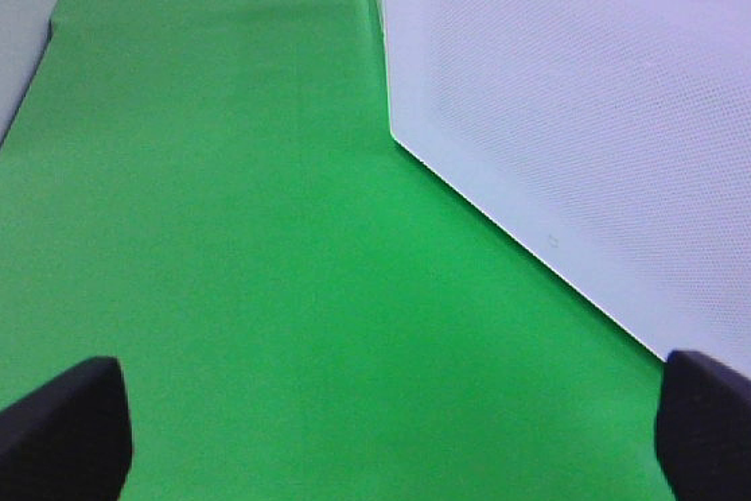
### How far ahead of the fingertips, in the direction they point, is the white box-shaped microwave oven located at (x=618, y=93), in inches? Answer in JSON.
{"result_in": 8.9}

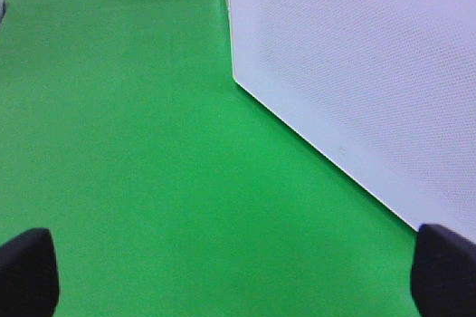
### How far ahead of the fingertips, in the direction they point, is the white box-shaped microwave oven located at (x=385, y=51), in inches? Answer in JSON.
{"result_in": 8.9}

